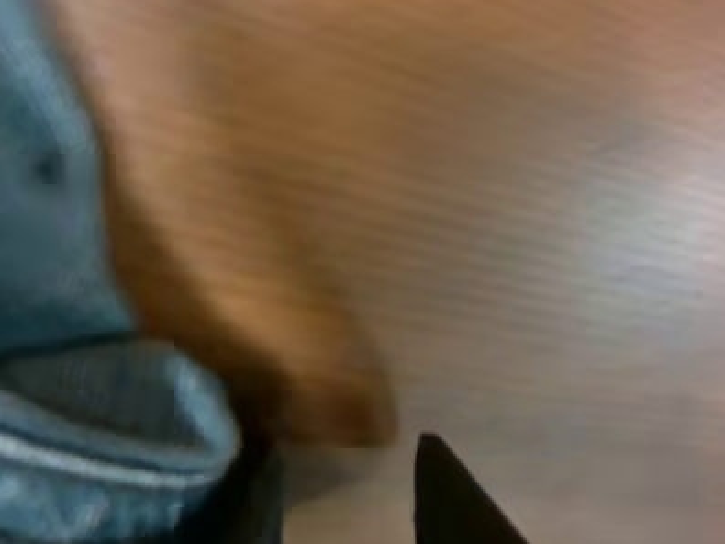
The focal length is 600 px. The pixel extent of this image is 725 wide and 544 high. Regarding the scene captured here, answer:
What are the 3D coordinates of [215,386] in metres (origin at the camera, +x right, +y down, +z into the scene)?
(-0.023, 0.018, 0.092)

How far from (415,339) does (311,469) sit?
2.8 cm

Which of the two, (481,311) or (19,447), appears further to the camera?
(481,311)

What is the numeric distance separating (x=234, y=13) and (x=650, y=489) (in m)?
0.120

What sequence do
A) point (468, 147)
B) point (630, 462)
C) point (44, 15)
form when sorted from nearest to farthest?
point (44, 15)
point (468, 147)
point (630, 462)

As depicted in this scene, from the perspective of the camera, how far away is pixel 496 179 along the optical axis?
0.317 ft

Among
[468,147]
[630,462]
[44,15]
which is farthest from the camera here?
[630,462]

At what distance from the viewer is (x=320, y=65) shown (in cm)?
8.4

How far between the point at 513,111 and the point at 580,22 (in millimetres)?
17

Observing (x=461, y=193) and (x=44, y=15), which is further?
(x=461, y=193)

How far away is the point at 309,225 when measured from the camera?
90mm

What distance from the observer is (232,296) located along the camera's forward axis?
90mm

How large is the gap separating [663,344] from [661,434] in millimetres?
20

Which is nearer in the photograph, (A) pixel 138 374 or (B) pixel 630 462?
(A) pixel 138 374

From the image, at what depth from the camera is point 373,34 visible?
0.085m

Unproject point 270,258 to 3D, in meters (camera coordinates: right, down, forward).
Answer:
(-0.014, -0.002, 0.090)

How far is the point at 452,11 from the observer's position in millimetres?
87

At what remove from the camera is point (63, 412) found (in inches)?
3.12

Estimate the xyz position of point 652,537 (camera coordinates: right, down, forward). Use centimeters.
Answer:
(6.2, 5.7, 12.9)

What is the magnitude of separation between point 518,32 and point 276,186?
0.044 m

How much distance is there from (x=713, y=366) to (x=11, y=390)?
124 mm

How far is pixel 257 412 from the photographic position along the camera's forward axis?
9.7 centimetres

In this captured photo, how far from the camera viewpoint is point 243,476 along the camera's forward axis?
0.077 metres
